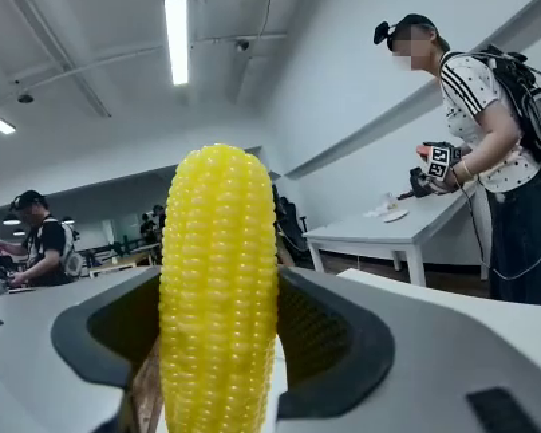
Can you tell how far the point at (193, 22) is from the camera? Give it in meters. 1.52 metres
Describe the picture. A dark-jawed gripper is at a yellow corn cob in a white-walled room, with a person in a cap and spotted shirt standing by a white table on the right and another person in a cap on the left.
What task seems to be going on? Gripping a corn cob
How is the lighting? Bright, from overhead lights
